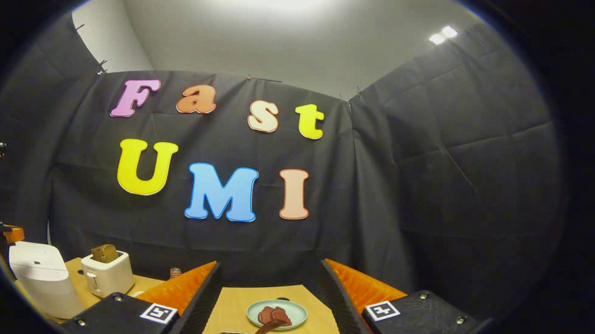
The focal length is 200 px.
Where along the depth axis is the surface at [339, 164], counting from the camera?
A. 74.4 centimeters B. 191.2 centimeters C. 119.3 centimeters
C
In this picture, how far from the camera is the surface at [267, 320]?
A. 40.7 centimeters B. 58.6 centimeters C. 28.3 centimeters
A
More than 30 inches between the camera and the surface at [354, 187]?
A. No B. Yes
B
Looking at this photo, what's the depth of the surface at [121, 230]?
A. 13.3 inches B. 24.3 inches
B
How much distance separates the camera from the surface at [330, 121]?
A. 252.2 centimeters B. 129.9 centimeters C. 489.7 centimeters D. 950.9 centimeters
B
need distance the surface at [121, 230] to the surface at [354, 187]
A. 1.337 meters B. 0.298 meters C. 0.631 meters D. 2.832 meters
A
